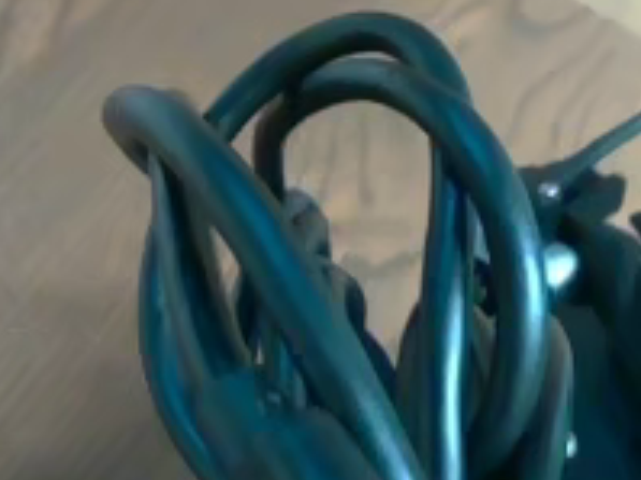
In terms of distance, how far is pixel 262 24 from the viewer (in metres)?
0.637

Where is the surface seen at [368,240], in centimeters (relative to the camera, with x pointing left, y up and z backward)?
(-2.6, 0.0, -53.1)

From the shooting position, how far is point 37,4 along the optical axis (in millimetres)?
573

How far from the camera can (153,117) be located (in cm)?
10.4

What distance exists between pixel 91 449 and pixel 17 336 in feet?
0.186

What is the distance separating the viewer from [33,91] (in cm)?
52.4

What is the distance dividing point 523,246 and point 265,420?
30 mm

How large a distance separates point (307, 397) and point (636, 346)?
0.449ft

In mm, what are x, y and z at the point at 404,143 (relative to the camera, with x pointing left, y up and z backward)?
(-50, 55, -601)

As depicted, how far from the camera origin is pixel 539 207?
271 mm

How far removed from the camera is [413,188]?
57.5cm

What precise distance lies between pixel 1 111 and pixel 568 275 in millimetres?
327

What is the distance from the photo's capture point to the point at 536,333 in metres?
0.095

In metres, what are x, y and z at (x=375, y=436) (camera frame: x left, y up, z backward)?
(-0.004, -0.015, -0.079)

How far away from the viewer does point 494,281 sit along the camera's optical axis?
0.328 ft

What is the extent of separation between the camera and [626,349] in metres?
0.208
